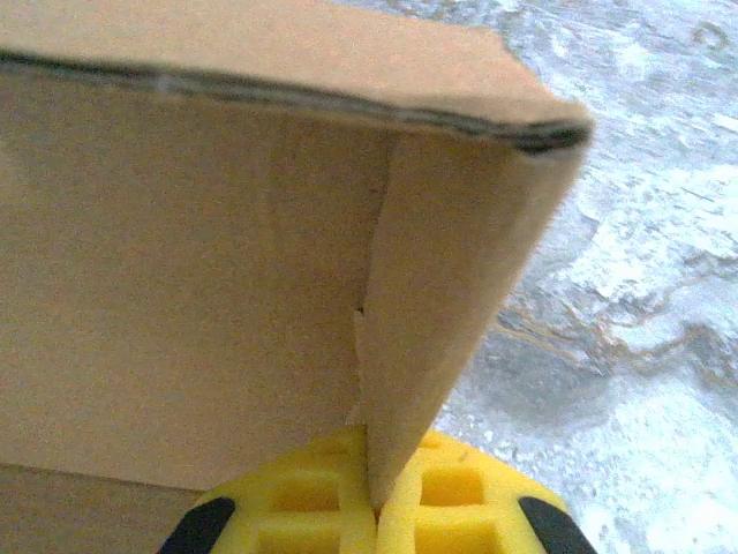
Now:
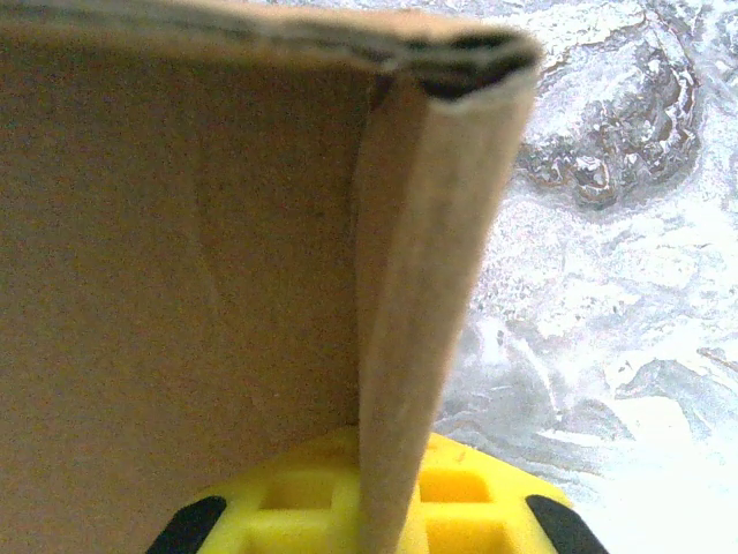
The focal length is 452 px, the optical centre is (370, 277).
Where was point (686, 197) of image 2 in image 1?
out of view
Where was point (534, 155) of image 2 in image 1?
[714, 344]
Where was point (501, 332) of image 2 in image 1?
[605, 527]
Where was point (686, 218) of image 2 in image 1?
out of view
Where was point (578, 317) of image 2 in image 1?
[696, 541]
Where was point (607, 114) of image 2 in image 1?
out of view
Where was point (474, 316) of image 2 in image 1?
[583, 501]
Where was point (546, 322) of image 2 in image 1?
[657, 533]
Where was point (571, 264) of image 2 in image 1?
[710, 480]
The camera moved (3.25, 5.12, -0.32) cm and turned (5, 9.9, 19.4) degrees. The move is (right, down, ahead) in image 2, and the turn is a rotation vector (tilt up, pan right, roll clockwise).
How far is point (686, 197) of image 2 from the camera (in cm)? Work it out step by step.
In image 1: out of view, so can't triangulate
Depth ≈ 19.6 cm
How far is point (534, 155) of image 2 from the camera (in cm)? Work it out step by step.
In image 1: (714, 344)
Lens distortion: small
Corrected for the turn = (714, 344) rotated by (-5, -9.9, -19.4) degrees = (615, 280)
Disparity in y = 280 − 155 = 125 px
Pixels from centre = 280 − 277 = 3 px
Depth = (focal length × move down − pixels from centre × move ahead) ÷ disparity = (452 × 5.12 − 3 × (-0.32)) ÷ 125 = (2314.24 − (-0.96)) ÷ 125 = 2315.2 ÷ 125 = 18.5 cm
